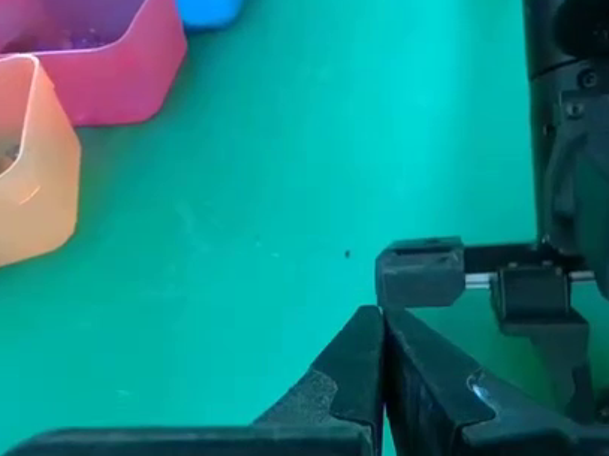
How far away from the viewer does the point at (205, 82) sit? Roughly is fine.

approximately 40 centimeters

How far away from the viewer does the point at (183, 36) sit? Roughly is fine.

approximately 41 centimeters

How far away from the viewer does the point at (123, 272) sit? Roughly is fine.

approximately 29 centimeters

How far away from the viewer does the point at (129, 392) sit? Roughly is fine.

approximately 23 centimeters

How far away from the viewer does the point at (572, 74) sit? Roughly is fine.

approximately 15 centimeters

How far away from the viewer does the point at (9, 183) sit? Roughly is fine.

approximately 26 centimeters

